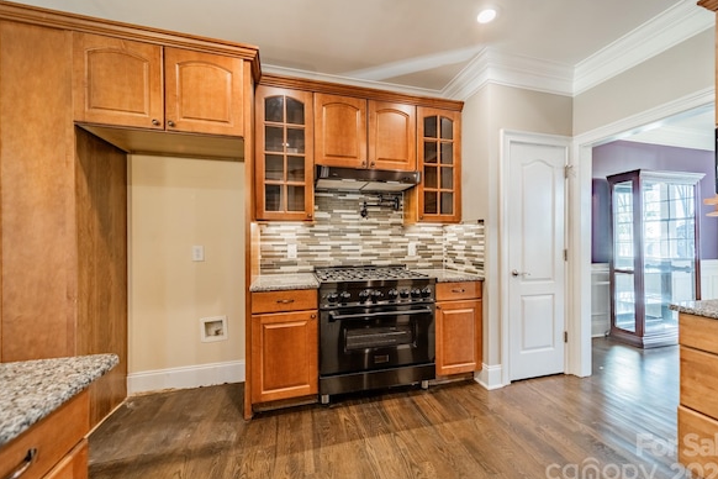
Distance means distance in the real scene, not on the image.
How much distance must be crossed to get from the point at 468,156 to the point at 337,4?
5.36 feet

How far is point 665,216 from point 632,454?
10.8 ft

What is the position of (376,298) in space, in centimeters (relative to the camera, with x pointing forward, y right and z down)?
(245, 15, 46)

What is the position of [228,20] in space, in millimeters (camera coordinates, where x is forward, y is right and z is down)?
(2224, -897, -1520)

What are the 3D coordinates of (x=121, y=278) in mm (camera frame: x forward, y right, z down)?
(2483, -1828, 302)

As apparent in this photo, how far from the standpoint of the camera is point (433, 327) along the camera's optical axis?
2.57 meters

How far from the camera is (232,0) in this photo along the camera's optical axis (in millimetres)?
2029

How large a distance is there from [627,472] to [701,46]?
2563 mm

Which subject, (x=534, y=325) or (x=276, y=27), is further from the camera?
(x=534, y=325)

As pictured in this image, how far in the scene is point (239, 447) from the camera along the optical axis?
1931 millimetres

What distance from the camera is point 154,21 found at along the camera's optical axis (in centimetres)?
226

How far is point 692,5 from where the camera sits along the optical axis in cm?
189

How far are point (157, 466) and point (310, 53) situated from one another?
298 centimetres

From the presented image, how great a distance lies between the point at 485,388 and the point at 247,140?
2685mm

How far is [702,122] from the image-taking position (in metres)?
3.67

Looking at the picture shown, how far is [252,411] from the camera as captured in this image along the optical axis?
7.37ft

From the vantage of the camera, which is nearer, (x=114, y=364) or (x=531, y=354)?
(x=114, y=364)

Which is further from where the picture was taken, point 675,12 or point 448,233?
point 448,233

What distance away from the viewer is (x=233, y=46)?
6.82 feet

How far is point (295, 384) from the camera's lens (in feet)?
7.57

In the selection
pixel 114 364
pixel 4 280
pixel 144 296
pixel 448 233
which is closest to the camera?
pixel 114 364

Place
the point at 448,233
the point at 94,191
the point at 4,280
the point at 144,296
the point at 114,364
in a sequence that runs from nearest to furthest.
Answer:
the point at 114,364 → the point at 4,280 → the point at 94,191 → the point at 144,296 → the point at 448,233

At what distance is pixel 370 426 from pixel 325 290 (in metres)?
0.98
